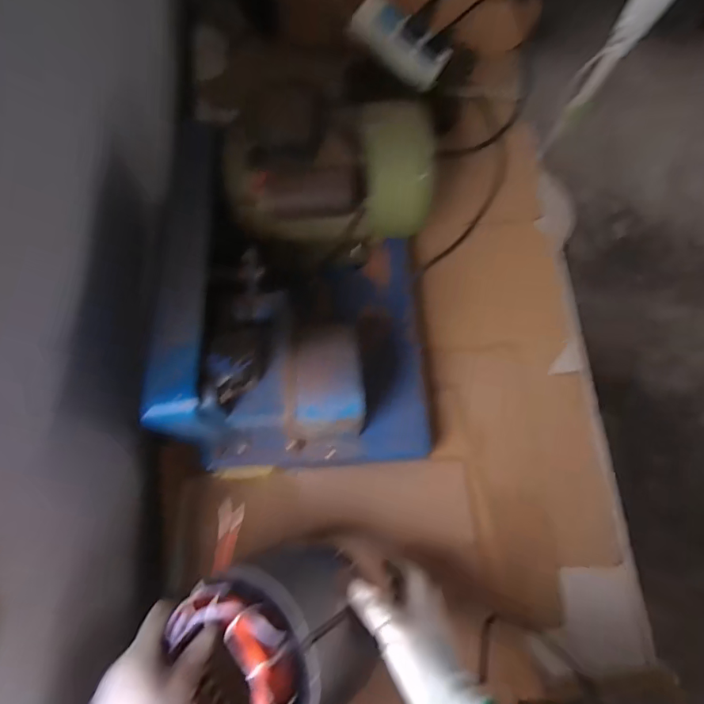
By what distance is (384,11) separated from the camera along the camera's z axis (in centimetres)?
68.4

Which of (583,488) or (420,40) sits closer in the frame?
(583,488)

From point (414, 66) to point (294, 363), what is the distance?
543mm

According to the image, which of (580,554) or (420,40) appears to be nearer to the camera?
(580,554)

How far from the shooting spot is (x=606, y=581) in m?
0.582

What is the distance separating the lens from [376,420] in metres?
0.576

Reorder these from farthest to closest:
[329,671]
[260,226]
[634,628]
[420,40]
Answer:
[420,40] > [634,628] > [260,226] > [329,671]

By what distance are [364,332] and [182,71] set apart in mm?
543

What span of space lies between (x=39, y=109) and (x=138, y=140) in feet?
0.912

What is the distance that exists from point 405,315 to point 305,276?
0.468 ft

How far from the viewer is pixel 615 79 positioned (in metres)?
1.926

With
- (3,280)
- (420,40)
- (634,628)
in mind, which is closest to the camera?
(3,280)

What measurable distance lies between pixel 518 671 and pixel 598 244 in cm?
139.2

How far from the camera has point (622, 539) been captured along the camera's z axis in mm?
600

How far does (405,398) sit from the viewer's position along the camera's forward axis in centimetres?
58.2

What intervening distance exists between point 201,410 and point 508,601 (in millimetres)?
426

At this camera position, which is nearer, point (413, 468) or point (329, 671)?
point (329, 671)

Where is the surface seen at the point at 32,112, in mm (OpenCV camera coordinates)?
(-207, -155, 297)

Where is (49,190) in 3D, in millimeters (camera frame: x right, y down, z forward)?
(-214, -114, 325)

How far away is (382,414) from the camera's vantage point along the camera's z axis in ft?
1.896

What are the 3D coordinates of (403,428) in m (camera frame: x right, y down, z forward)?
(0.060, 0.091, 0.574)

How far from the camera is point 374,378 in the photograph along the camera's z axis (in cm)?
60.0

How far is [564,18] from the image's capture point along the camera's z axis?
1.561 metres
